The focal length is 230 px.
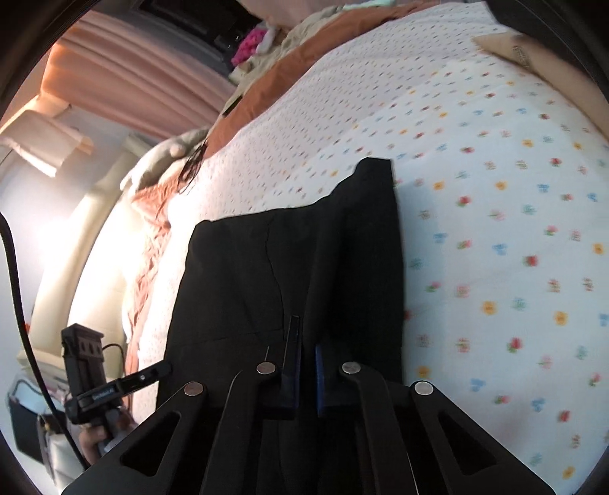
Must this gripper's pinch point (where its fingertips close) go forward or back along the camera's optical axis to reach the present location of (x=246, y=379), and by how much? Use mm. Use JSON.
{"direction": "back", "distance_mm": 59}

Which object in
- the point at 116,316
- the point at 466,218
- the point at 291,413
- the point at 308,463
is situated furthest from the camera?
the point at 116,316

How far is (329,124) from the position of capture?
29.0 centimetres

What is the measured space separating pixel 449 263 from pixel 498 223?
0.039m

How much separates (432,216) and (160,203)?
1.112 m

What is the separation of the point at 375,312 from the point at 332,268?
0.108 feet

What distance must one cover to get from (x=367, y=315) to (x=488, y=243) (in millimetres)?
80

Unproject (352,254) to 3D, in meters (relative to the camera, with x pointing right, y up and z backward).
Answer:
(0.024, 0.004, -0.127)

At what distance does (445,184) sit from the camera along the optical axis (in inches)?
5.10

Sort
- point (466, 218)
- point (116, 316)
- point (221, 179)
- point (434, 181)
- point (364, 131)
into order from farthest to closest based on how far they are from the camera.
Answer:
point (116, 316) > point (221, 179) > point (364, 131) > point (434, 181) > point (466, 218)

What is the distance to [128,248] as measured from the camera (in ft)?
3.396

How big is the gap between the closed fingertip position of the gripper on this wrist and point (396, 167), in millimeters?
136

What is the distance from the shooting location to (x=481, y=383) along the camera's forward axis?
7.8cm

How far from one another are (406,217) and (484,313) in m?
0.081

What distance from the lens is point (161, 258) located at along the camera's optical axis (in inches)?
32.15

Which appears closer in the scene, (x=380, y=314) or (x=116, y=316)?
(x=380, y=314)

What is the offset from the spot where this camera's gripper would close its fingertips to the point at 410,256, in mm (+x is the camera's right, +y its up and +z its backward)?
(62, 40, -5)

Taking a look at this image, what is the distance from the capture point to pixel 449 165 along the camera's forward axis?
5.12 inches

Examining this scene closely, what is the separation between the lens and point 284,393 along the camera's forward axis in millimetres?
67

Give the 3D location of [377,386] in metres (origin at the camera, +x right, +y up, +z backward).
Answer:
(0.022, -0.041, -0.067)

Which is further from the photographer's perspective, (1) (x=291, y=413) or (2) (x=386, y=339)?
(2) (x=386, y=339)

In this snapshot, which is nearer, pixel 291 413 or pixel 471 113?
pixel 291 413

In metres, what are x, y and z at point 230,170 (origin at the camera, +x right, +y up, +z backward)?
(-0.211, 0.245, -0.570)

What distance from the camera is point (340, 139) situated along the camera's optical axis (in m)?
0.251

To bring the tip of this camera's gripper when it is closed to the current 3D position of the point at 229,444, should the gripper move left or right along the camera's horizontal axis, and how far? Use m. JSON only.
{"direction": "left", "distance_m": 0.021}

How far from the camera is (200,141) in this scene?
1.109 m

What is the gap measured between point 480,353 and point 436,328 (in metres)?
0.029
